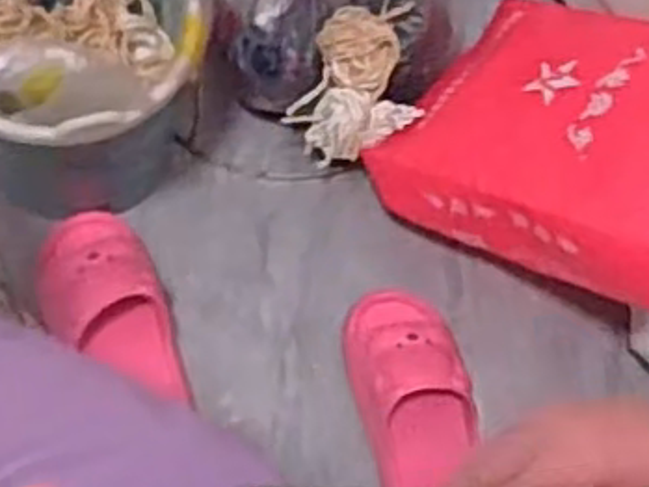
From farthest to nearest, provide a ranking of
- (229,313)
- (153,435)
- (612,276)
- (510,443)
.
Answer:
(229,313)
(612,276)
(153,435)
(510,443)

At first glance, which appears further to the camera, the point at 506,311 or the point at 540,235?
the point at 506,311

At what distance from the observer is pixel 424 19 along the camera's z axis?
118.9cm

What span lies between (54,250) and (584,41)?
1.828ft

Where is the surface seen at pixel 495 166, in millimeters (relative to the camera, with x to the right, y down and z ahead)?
(158, -71, 1062)

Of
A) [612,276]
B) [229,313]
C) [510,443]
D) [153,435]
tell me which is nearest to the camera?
[510,443]

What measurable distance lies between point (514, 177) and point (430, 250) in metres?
0.181

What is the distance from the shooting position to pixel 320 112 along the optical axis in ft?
3.826

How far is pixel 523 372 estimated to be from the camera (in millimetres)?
1167

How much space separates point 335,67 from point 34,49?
31.8 centimetres

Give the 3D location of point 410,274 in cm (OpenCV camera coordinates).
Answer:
(9.1, 3.3, 121.4)

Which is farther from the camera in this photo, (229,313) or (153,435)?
(229,313)

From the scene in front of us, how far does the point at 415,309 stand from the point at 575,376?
179 millimetres

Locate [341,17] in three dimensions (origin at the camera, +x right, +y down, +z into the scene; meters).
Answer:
(0.017, -0.226, 1.162)

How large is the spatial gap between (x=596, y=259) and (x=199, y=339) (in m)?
0.395

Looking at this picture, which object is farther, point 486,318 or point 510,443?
point 486,318

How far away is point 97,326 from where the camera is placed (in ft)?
3.450

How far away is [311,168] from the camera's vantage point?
4.002 feet

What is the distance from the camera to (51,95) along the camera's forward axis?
972mm

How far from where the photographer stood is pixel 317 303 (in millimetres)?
1169

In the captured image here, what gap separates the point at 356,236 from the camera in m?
1.209

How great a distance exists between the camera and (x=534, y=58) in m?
1.130

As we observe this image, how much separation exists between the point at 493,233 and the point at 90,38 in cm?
41.9
